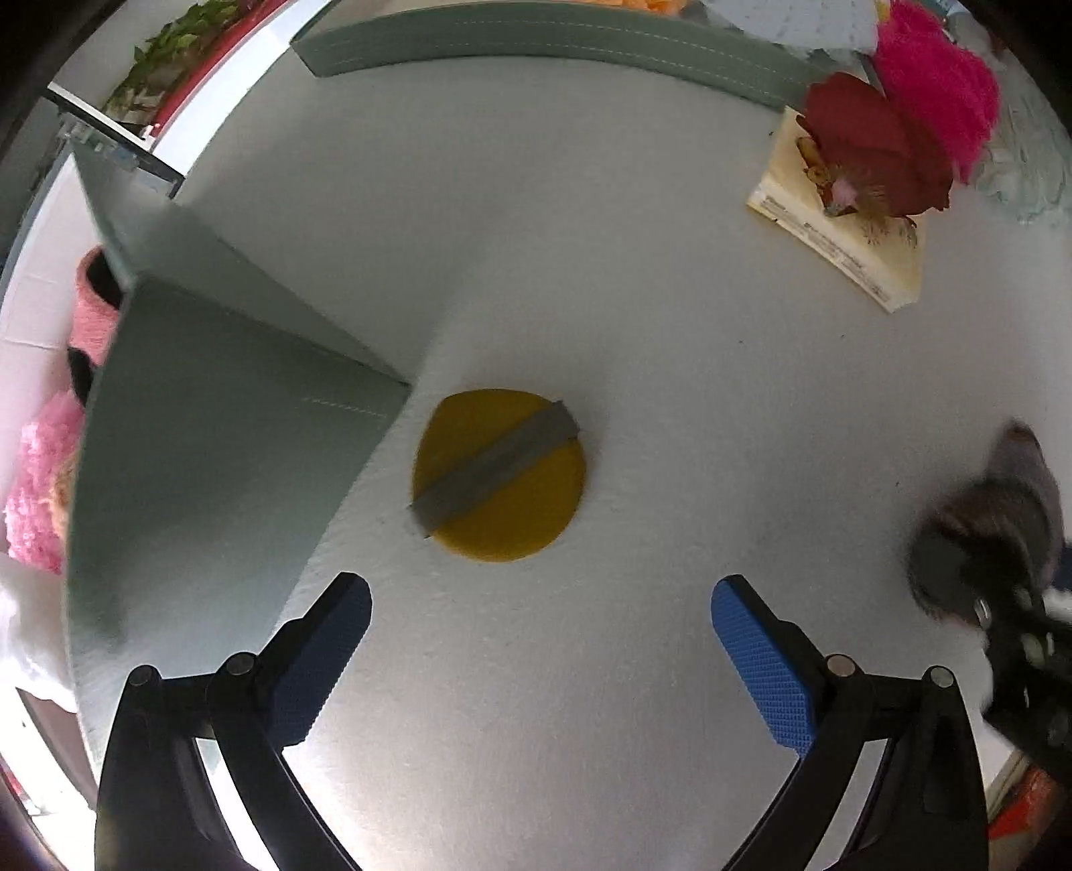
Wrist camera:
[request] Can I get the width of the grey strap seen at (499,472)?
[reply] My estimate is 1.3 centimeters.
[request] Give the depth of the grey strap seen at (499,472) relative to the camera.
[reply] I'd say 12.6 centimeters.
